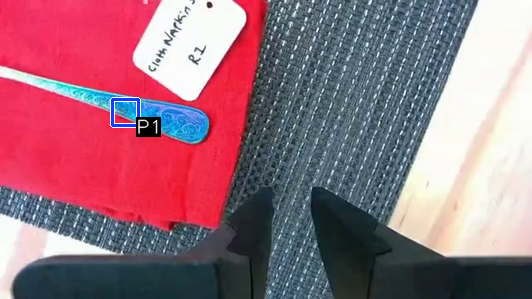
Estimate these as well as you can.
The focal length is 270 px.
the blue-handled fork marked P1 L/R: left
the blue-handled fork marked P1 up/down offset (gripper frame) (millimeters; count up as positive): 29
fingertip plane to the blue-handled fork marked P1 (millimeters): 33
